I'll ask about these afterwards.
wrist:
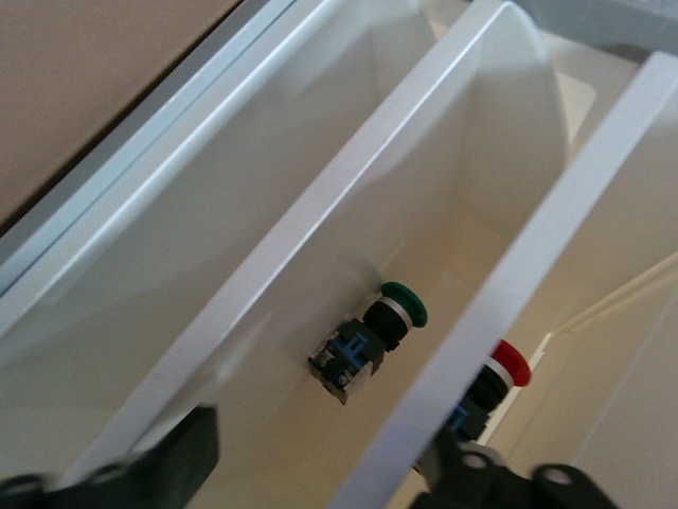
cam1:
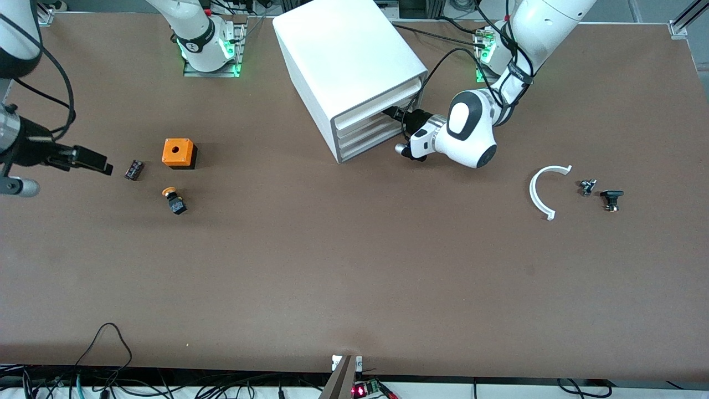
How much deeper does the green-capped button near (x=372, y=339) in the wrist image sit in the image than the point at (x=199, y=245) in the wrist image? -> I'd say 0.061m.
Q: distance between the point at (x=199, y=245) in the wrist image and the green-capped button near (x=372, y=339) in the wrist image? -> About 0.123m, straight-line.
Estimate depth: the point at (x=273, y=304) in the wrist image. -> Roughly 0.170m.
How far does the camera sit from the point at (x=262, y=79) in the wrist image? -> Around 0.171m.
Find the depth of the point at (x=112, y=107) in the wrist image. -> The depth is 0.156m.
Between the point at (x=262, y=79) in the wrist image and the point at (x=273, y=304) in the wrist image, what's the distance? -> approx 0.095m
